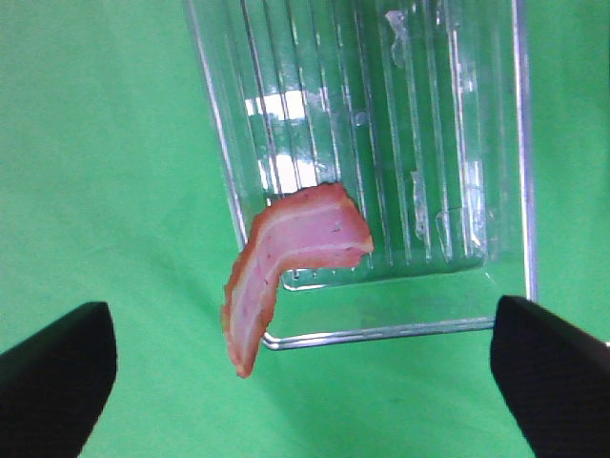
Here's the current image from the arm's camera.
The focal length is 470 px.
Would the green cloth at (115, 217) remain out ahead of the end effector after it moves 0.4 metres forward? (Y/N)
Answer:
N.
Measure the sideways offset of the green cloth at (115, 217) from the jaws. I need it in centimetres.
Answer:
Left: 10.5 centimetres.
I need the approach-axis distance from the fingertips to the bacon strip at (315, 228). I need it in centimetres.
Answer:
13.9 centimetres.
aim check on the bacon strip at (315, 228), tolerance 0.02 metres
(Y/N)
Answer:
N.
